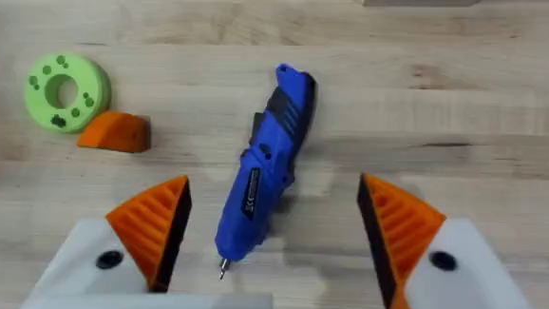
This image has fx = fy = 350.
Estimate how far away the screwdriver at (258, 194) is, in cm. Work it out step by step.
Actual size ≈ 19.7 cm
Opposite edges: (236, 261), (299, 71)
Size in the image = √((299 − 236)² + (261 − 71)²) = 200 px
Distance = focal length × actual size ÷ size in the image = 350 × 19.7 ÷ 200 = 34.5 cm
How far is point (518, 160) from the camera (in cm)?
35.7
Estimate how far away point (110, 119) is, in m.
0.326
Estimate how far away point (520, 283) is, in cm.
35.5
